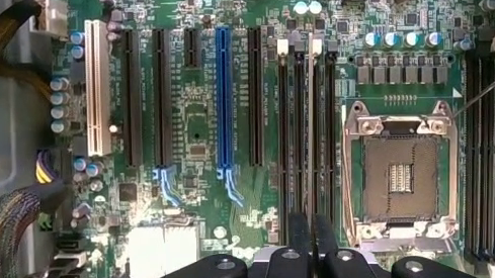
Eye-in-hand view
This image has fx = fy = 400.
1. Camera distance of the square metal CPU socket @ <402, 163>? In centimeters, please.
It's 26.3 centimeters away.
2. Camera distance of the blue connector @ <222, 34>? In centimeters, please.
It's 25.2 centimeters away.
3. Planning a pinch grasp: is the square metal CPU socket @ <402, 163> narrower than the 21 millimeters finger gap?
No
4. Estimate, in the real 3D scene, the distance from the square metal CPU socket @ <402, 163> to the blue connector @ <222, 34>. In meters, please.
About 0.144 meters apart.
